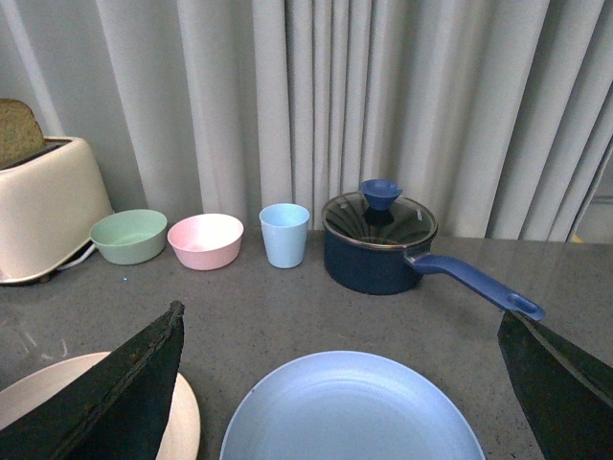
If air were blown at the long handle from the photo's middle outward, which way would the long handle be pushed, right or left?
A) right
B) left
A
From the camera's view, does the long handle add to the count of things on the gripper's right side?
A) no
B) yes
B
